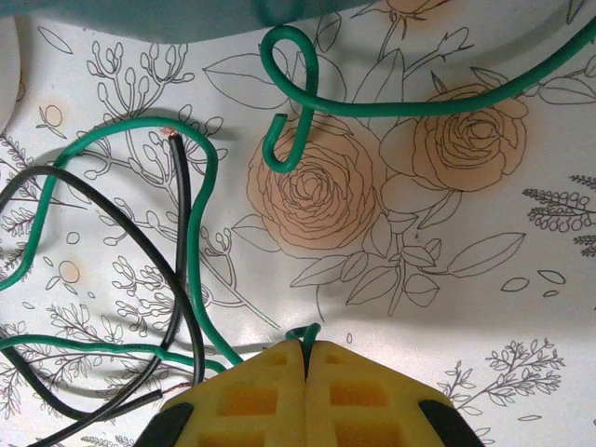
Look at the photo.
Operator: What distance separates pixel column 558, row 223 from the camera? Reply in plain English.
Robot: Estimated at 8.8 cm.
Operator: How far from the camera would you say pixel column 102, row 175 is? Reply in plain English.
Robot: Close to 11.8 cm.
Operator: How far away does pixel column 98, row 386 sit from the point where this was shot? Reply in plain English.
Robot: It's roughly 14.1 cm from the lens.
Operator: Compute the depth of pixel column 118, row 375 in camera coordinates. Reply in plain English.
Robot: Estimated at 13.7 cm.
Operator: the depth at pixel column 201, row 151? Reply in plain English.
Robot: Pixel column 201, row 151 sits about 10.8 cm away.
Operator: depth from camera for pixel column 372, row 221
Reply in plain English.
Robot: Around 10.0 cm.
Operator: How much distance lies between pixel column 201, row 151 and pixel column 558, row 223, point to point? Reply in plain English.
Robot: 9.7 cm
